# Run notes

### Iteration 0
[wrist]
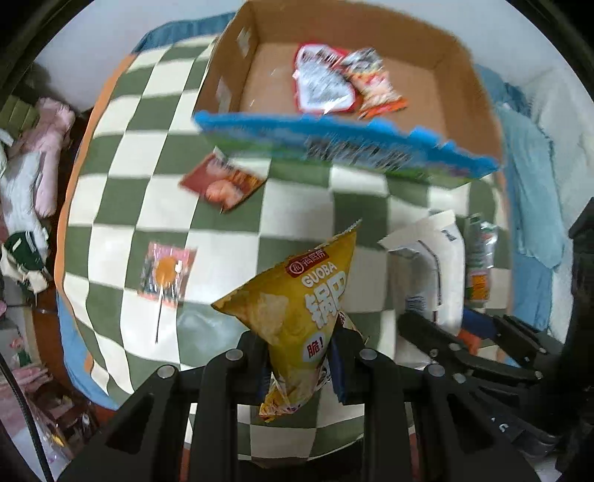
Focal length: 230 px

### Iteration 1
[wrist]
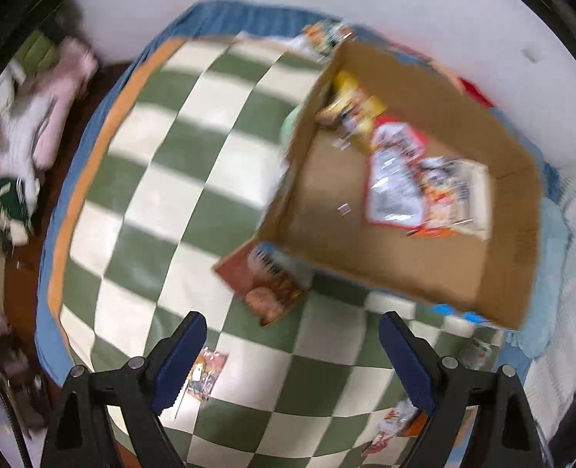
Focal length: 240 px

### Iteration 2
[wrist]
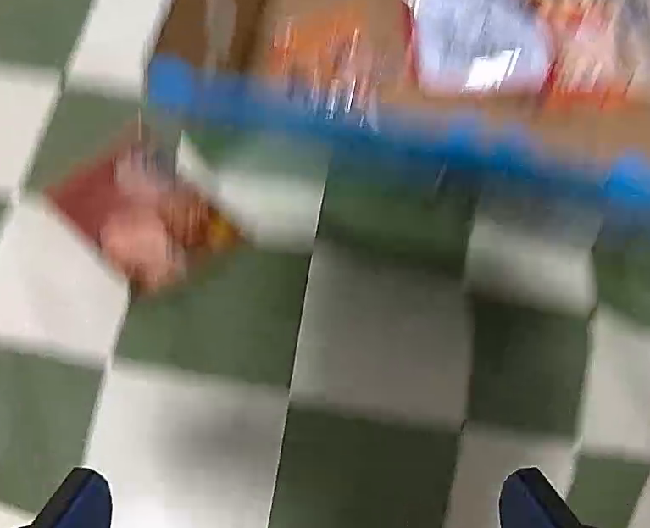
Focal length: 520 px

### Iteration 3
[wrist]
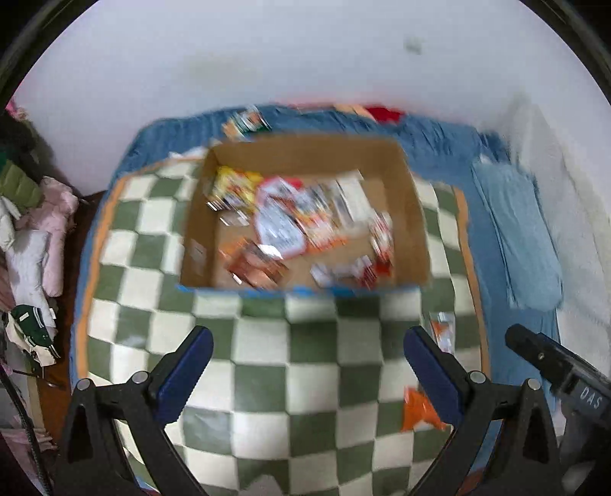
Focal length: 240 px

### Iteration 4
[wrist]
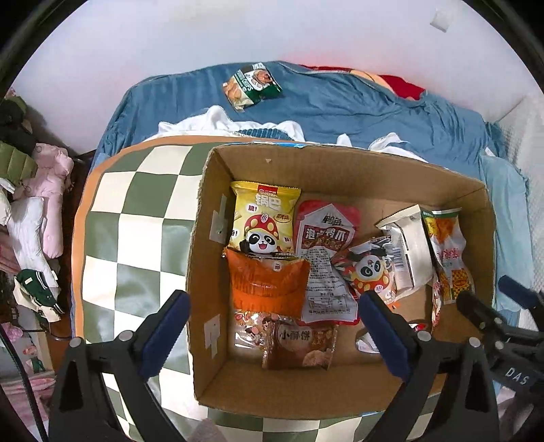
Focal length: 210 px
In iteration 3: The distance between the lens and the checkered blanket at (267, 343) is 32.8 cm.
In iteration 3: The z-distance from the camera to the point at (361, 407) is 31.6 cm.
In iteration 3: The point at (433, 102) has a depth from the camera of 83.4 cm.
